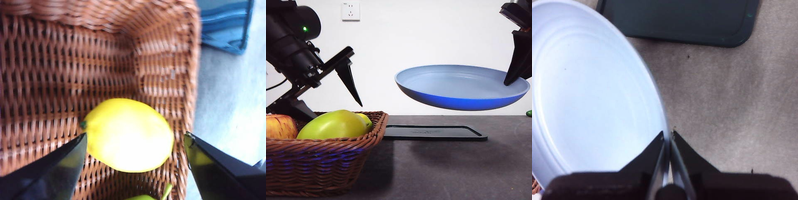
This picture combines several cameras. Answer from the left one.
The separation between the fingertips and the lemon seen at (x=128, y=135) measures 6 millimetres.
